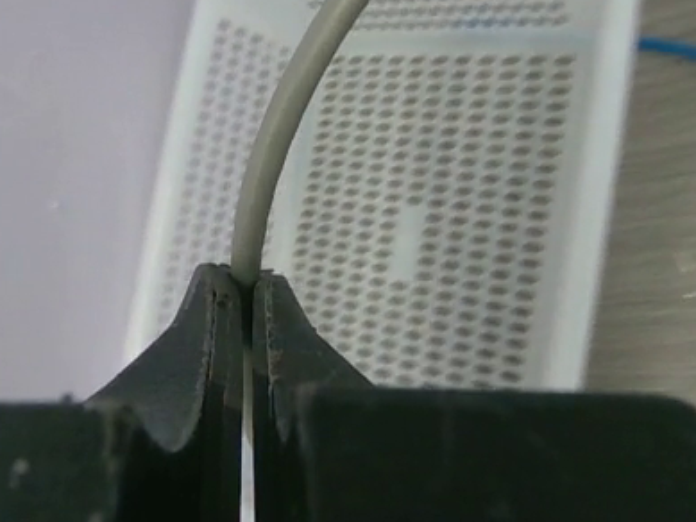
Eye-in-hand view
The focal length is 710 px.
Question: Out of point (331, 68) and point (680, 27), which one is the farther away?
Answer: Point (331, 68).

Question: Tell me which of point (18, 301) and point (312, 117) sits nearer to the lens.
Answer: Point (18, 301).

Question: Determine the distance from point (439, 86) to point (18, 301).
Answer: 0.298 meters.

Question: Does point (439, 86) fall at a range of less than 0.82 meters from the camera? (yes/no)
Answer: Yes.

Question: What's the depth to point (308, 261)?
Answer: 0.503 meters.

